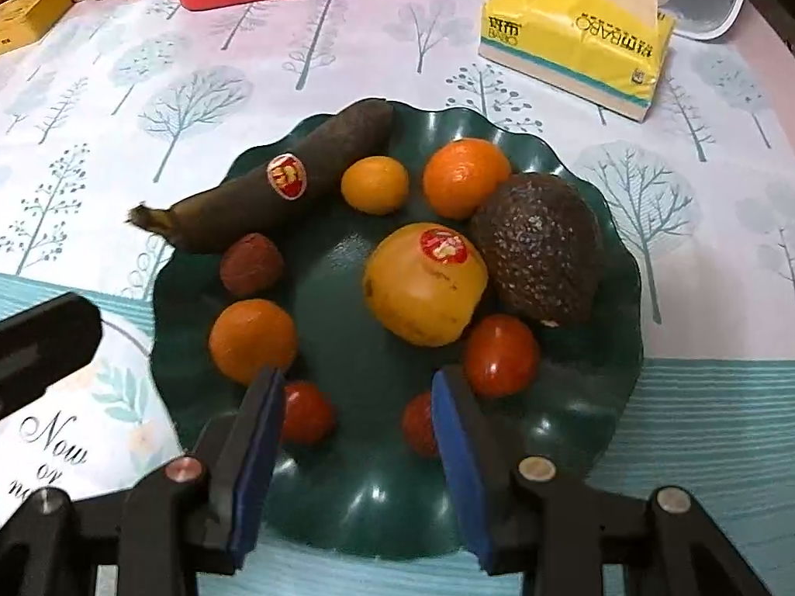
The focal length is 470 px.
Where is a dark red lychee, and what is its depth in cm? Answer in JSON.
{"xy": [248, 262], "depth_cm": 22.6}
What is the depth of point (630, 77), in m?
0.259
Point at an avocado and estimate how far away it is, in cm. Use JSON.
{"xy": [538, 250], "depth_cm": 18.5}
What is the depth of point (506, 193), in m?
0.201
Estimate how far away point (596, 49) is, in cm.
26.2
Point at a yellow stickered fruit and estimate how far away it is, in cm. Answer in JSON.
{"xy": [423, 283], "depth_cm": 18.0}
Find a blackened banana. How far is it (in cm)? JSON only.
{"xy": [271, 186], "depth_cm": 23.8}
